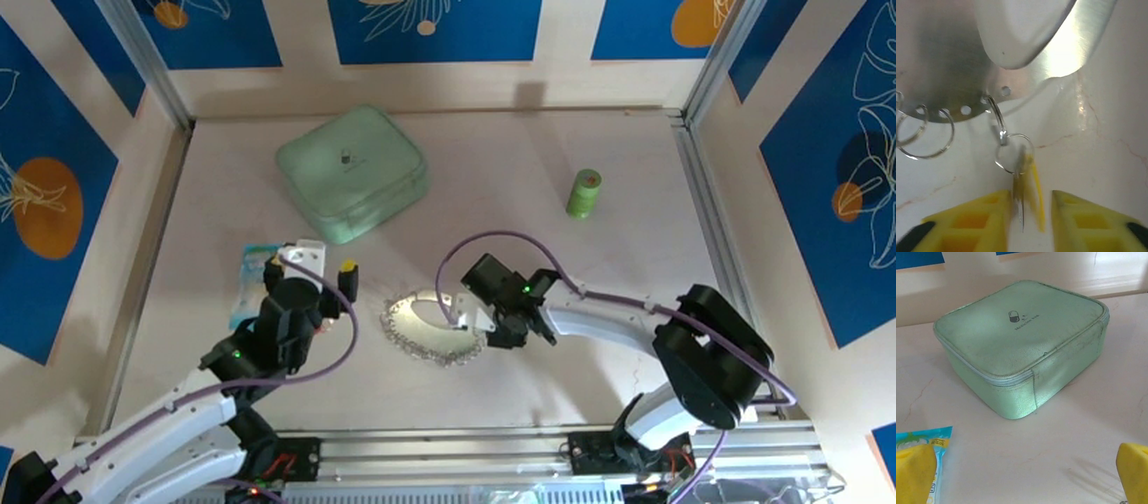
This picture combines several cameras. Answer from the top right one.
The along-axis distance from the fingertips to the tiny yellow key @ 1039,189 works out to 2.2 cm.
